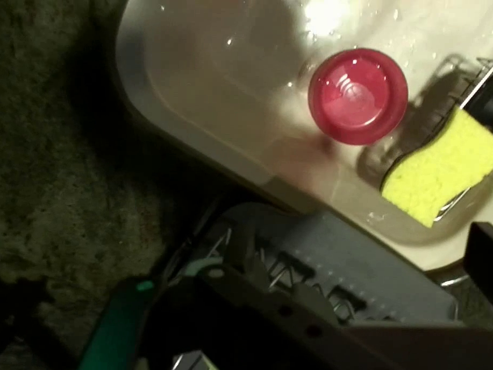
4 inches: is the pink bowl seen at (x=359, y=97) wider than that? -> Yes.
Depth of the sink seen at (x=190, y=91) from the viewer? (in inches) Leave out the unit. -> 16.6
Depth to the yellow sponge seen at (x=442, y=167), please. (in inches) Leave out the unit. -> 16.1
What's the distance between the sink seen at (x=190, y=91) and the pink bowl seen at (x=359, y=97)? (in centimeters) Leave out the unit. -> 23.6
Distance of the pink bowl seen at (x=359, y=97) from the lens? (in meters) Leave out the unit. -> 0.539
